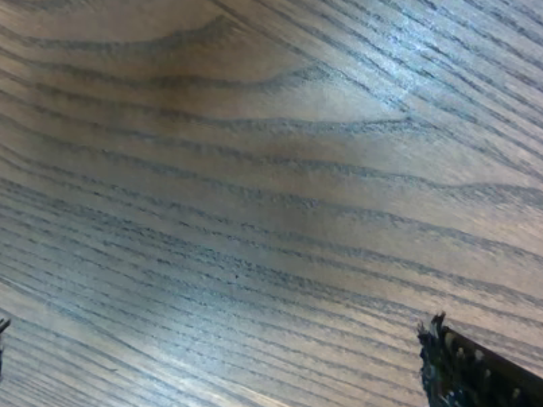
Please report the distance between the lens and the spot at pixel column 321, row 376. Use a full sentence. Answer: The spot at pixel column 321, row 376 sits 176 millimeters from the camera.
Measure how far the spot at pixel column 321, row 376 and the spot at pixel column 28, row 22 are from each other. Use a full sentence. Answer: The spot at pixel column 321, row 376 and the spot at pixel column 28, row 22 sit about 163 millimeters from each other.
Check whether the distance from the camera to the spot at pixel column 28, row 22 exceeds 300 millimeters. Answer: no
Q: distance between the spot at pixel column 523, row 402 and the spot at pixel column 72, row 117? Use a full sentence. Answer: The segment joining the spot at pixel column 523, row 402 and the spot at pixel column 72, row 117 has a length of 134 millimeters.
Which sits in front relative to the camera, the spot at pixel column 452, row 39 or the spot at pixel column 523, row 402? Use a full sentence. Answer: In the comparison between the spot at pixel column 452, row 39 and the spot at pixel column 523, row 402, the closer to the camera is the spot at pixel column 523, row 402.
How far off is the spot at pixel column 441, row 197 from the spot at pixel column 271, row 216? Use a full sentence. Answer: The spot at pixel column 271, row 216 and the spot at pixel column 441, row 197 sit about 56 millimeters from each other.
